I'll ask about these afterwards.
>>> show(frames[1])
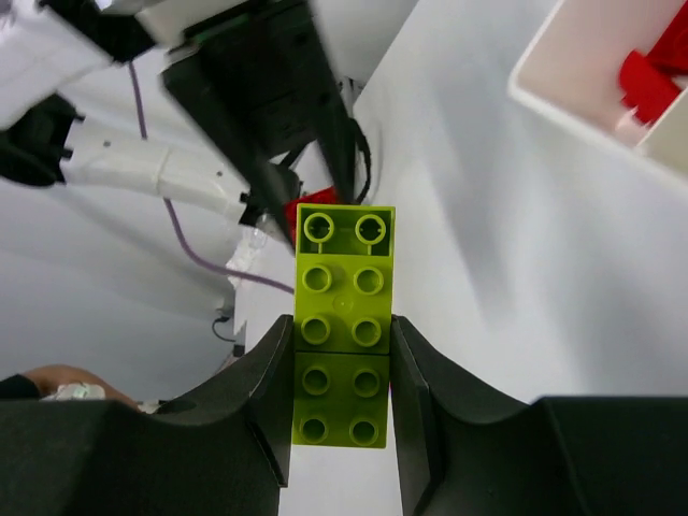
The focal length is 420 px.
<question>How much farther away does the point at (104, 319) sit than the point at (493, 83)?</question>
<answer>1030 millimetres farther.</answer>
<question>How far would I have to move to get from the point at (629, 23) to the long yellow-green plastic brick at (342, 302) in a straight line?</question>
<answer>~254 millimetres</answer>
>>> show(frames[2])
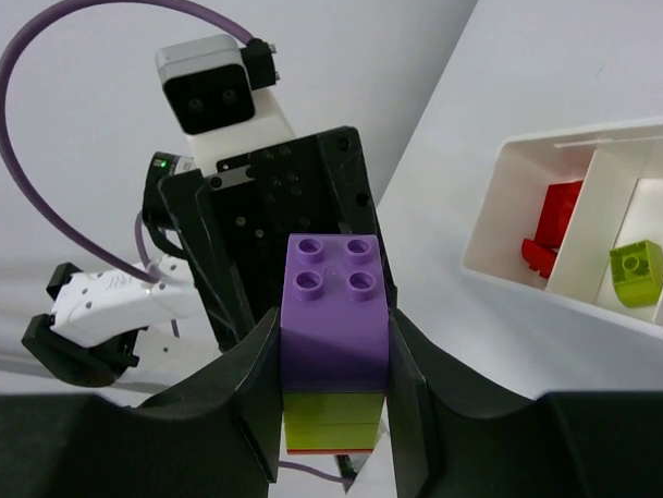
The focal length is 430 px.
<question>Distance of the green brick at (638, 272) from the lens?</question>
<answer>Somewhere near 330 millimetres.</answer>
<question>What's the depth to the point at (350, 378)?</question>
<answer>Estimated at 118 millimetres.</answer>
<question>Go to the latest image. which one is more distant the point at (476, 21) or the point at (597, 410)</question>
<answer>That would be the point at (476, 21).</answer>
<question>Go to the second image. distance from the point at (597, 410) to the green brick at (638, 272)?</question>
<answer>The distance is about 372 millimetres.</answer>
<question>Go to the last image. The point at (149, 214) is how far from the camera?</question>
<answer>Its depth is about 306 millimetres.</answer>
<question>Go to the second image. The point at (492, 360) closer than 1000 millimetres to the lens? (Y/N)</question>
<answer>Y</answer>
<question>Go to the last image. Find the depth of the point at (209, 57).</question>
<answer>Somewhere near 211 millimetres.</answer>
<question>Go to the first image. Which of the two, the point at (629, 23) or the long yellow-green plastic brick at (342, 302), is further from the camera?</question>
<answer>I'd go with the point at (629, 23).</answer>
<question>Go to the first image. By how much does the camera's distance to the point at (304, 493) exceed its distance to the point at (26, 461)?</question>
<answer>That's about 526 millimetres.</answer>
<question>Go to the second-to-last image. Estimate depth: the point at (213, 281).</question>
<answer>1343 millimetres.</answer>
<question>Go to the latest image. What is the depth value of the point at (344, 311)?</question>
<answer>The camera is 124 millimetres from the point at (344, 311).</answer>
